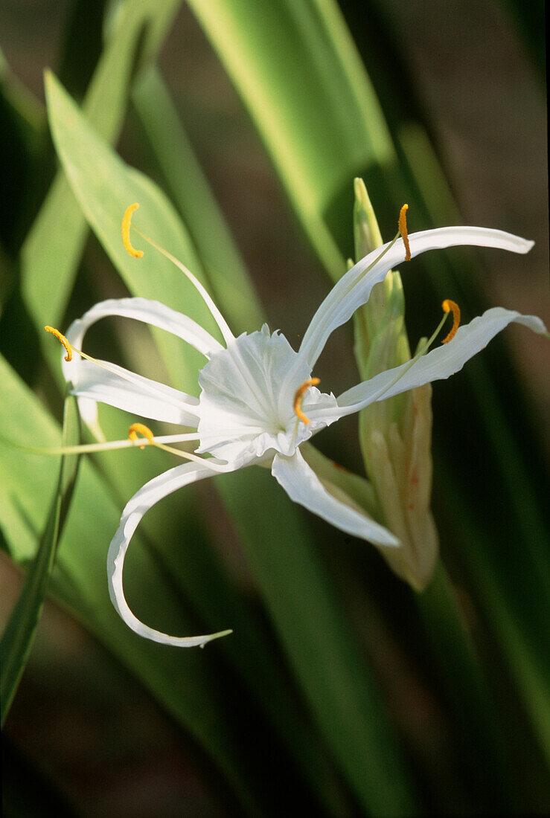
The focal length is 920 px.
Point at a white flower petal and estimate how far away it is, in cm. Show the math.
Pixel: (378, 271)
Endpoints: (300, 346), (501, 230)
Size in pixels = sqrt((501 - 300)**2 + (346 - 230)**2) = 232 px
Real size ~ 5.7 cm
Depth = focal length * real size / size in pixels = 920 * 5.7 / 232 = 22.6 cm
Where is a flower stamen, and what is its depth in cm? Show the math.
Pixel: (179, 266)
Endpoints: (123, 215), (233, 340)
Size in pixels = sqrt((233 - 123)**2 + (340 - 215)**2) = 167 px
Real size ~ 4.3 cm
Depth = focal length * real size / size in pixels = 920 * 4.3 / 167 = 23.7 cm
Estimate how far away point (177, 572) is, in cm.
30.7
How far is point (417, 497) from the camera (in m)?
0.248
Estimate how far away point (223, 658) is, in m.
0.320
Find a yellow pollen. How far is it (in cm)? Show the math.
Pixel: (404, 230)
Endpoints: (403, 205), (408, 260)
Size in pixels = sqrt((408 - 403)**2 + (260 - 205)**2) = 55 px
Real size ~ 1.3 cm
Depth = focal length * real size / size in pixels = 920 * 1.3 / 55 = 21.7 cm
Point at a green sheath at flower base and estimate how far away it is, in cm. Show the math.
Pixel: (393, 418)
Endpoints: (360, 179), (419, 588)
Size in pixels = sqrt((419 - 360)**2 + (588 - 179)**2) = 413 px
Real size ~ 10.9 cm
Depth = focal length * real size / size in pixels = 920 * 10.9 / 413 = 24.3 cm
